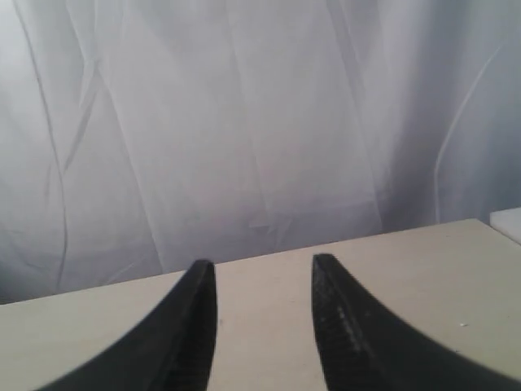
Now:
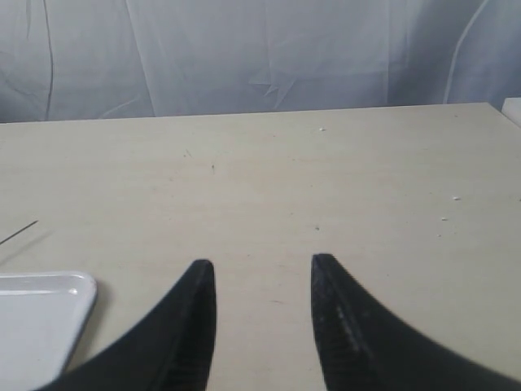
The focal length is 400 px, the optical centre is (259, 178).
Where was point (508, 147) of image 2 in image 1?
[506, 262]
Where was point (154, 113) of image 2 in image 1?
[162, 268]
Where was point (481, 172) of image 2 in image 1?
[486, 292]
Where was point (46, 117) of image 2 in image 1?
[57, 289]
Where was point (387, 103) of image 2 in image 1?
[382, 228]
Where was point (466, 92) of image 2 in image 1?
[454, 209]
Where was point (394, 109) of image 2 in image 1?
[389, 236]
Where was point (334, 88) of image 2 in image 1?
[330, 221]
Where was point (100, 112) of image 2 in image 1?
[110, 275]
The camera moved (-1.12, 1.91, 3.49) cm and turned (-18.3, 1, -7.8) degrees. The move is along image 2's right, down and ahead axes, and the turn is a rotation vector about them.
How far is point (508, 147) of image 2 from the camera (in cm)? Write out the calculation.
Same point in image 1: (506, 262)
Lens distortion: small
Without the rotation = (506, 262) rotated by (18.3, -1, 7.8) degrees = (485, 164)
Parallax in x = 485 - 508 = -23 px
Pixels from centre = 485 - 259 = 226 px
Depth = (focal length * move right - pixels from centre * move ahead) / parallax = (400 * (-1.12) - 226 * 3.49) / (-23) = (-448 - 788.74) / (-23) = -1236.74 / (-23) = 53.8 cm
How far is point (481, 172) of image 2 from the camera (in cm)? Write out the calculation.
Same point in image 1: (486, 292)
Lens distortion: small
Without the rotation = (486, 292) rotated by (18.3, -1, 7.8) degrees = (458, 189)
Parallax in x = 458 - 481 = -23 px
Pixels from centre = 458 - 259 = 199 px
Depth = (focal length * move right - pixels from centre * move ahead) / parallax = (400 * (-1.12) - 199 * 3.49) / (-23) = (-448 - 694.51) / (-23) = -1142.51 / (-23) = 49.7 cm
